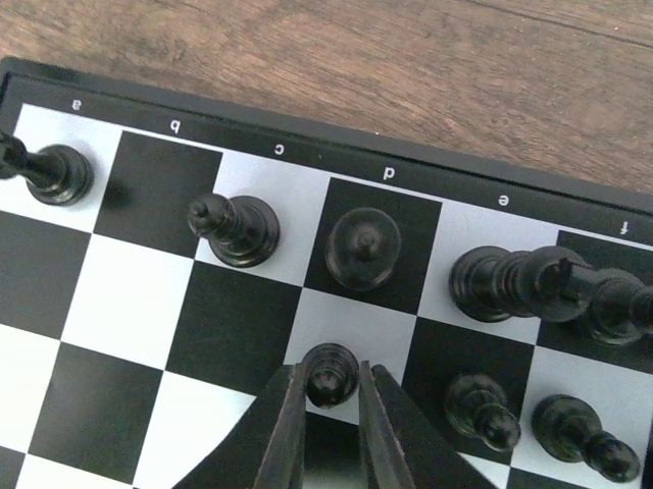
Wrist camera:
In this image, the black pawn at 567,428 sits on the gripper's right.
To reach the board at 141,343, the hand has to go left.
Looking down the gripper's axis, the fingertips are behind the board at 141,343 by 0.016 m.
